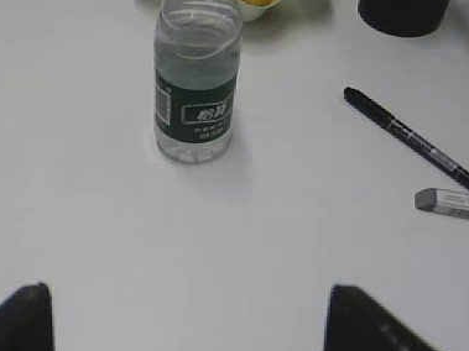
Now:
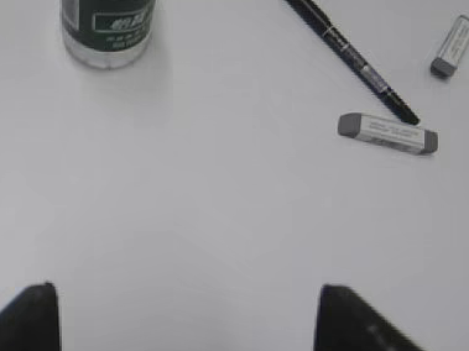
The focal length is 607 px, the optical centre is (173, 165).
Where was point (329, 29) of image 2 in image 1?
[393, 121]
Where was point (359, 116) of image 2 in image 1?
[434, 191]
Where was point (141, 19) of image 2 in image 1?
[222, 111]
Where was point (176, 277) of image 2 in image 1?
[269, 336]
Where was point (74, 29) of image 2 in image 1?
[166, 124]
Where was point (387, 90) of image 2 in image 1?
[458, 168]
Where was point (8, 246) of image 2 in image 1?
[111, 309]
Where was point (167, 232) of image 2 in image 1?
[257, 296]
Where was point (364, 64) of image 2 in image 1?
[431, 148]
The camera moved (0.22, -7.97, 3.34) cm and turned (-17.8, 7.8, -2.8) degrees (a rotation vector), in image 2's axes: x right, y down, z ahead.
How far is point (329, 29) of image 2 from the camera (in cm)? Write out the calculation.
In image 1: (393, 121)
Lens distortion: small
With the camera's turn undone = (393, 121) rotated by (17.8, -7.8, 2.8) degrees = (321, -64)
Shift in y = -64 − 29 = -93 px
Pixels from centre = -64 − 165 = -229 px
Depth = (focal length × move down − pixels from centre × move ahead) ÷ shift = (607 × (-7.97) − (-229) × 3.34) ÷ (-93) = (-4837.79 − (-764.86)) ÷ (-93) = -4072.93 ÷ (-93) = 43.8 cm
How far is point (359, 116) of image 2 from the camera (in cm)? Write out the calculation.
In image 1: (434, 191)
Lens distortion: small
With the camera's turn undone = (434, 191) rotated by (17.8, -7.8, 2.8) degrees = (350, 12)
Shift in y = 12 − 116 = -104 px
Pixels from centre = 12 − 165 = -153 px
Depth = (focal length × move down − pixels from centre × move ahead) ÷ shift = (607 × (-7.97) − (-153) × 3.34) ÷ (-104) = (-4837.79 − (-511.02)) ÷ (-104) = -4326.77 ÷ (-104) = 41.6 cm
